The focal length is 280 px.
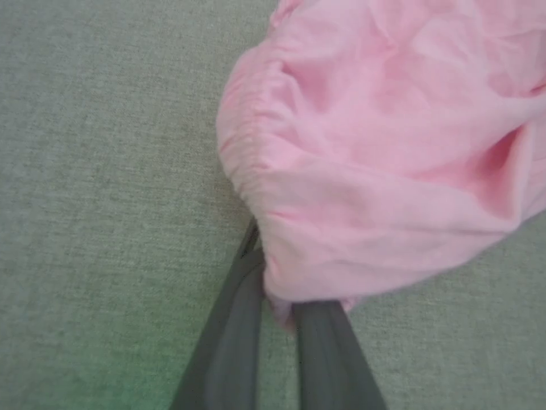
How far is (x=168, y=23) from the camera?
0.525ft

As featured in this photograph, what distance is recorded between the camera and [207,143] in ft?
0.414

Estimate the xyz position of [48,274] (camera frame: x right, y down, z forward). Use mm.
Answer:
(-78, 24, 94)

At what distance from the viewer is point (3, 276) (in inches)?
3.57

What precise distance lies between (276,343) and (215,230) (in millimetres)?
46

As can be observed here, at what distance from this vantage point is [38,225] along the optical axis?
99 millimetres

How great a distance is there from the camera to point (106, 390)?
0.280ft

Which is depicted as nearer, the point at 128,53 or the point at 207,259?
the point at 207,259

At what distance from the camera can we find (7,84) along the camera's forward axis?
0.122 meters

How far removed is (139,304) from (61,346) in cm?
2.6

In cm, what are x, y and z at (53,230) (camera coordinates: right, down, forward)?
(-8.1, 0.9, 10.0)

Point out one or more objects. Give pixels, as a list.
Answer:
- garment (387, 143)

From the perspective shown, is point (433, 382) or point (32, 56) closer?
point (433, 382)

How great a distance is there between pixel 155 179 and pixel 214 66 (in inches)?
2.98

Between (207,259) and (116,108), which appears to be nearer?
(207,259)

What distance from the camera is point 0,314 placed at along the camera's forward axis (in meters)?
0.087

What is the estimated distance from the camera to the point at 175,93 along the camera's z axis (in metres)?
0.136

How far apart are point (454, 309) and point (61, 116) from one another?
0.190 meters
